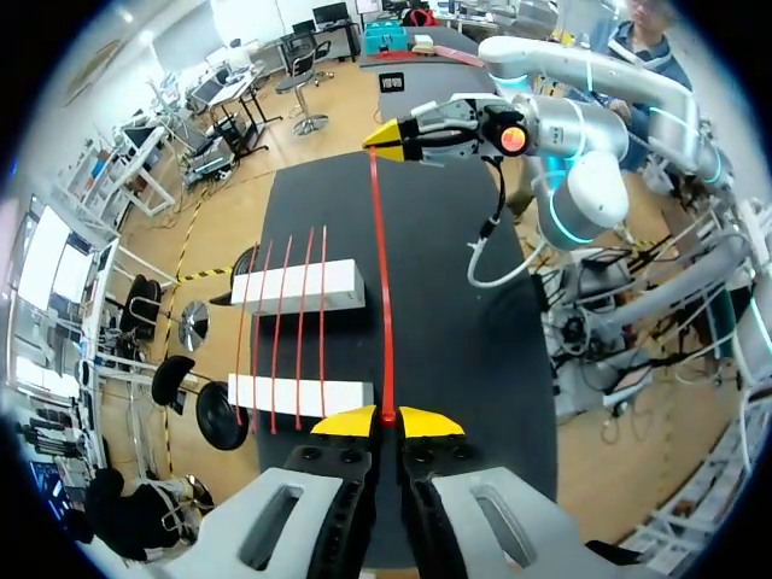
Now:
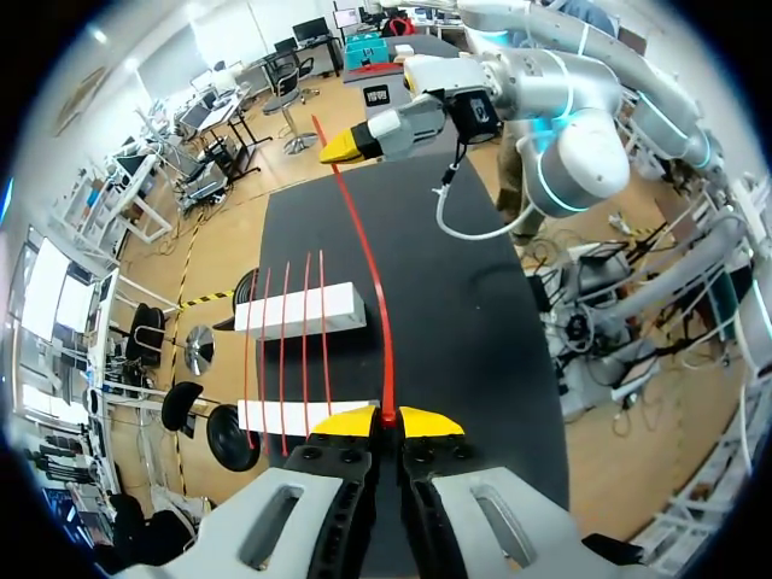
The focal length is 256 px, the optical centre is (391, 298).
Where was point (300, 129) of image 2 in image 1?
[312, 111]
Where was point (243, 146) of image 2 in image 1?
[252, 124]
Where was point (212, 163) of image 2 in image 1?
[220, 139]
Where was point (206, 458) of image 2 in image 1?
[194, 436]
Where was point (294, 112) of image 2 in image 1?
[307, 93]
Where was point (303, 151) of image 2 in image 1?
[312, 132]
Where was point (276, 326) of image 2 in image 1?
[274, 300]
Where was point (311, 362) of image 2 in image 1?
[307, 340]
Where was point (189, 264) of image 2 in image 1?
[190, 239]
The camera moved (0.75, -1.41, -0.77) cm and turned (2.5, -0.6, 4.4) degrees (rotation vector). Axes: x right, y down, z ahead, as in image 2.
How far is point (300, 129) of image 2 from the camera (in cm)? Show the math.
Same point in image 1: (312, 111)
Lens distortion: too large to triangulate
Depth by eye ≈ 225.2 cm
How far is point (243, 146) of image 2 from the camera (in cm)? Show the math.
Same point in image 1: (252, 124)
Lens distortion: too large to triangulate
Depth by eye ≈ 218.1 cm
